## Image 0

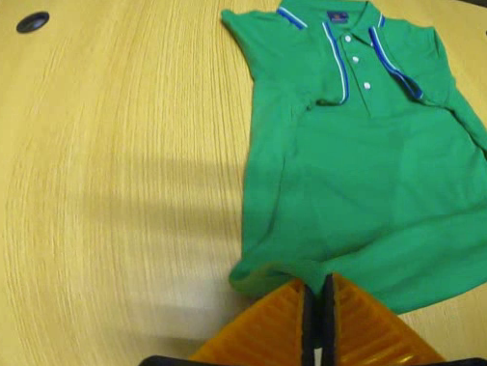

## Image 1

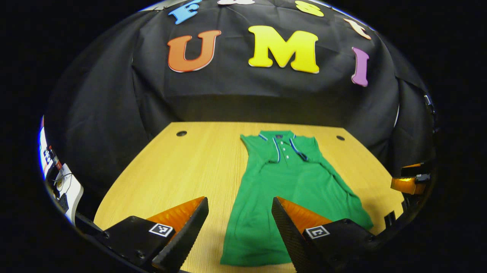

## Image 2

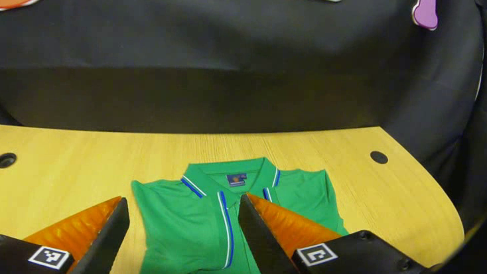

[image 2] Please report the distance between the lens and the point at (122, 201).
About 0.118 meters.
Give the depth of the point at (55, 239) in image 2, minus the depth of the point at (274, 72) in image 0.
-0.201 meters.
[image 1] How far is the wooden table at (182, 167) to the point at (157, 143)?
About 0.243 meters.
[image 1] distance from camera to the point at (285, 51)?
About 0.394 meters.
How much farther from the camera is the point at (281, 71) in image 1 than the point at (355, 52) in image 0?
0.190 meters.
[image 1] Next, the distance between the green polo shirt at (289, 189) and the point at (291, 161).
About 0.111 meters.
